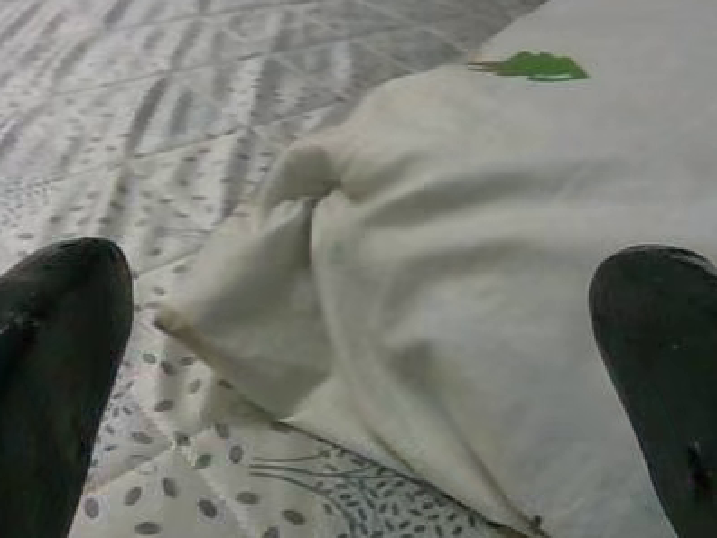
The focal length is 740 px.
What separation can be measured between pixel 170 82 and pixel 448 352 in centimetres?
36.8

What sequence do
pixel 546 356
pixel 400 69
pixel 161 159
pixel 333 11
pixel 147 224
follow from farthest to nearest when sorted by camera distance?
pixel 333 11, pixel 400 69, pixel 161 159, pixel 147 224, pixel 546 356

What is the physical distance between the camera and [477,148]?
0.285 meters

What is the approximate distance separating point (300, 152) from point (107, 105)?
0.252m

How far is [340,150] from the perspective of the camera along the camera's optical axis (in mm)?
308

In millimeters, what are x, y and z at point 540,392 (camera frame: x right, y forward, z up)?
(63, 261, -43)

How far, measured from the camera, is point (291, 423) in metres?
0.317

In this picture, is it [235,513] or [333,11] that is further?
[333,11]

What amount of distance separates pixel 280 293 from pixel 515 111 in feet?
0.399

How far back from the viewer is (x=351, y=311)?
0.998 ft

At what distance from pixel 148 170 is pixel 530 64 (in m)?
0.243

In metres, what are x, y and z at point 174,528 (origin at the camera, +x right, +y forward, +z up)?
(-0.068, 0.271, -0.096)

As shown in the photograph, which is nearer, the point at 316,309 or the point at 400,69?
the point at 316,309

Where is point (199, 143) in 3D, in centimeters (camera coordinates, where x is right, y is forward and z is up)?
(-10.7, 48.5, 8.4)

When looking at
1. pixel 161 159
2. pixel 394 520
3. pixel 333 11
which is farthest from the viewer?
pixel 333 11

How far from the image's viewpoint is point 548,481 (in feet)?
0.857

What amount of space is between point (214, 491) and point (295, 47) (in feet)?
1.487

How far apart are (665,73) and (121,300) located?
275 millimetres

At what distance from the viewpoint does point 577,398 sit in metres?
0.255

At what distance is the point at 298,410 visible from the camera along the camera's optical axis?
318mm

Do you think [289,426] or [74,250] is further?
[289,426]

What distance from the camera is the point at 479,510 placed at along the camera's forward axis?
0.292 meters

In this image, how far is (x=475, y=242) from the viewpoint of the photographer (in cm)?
27.5
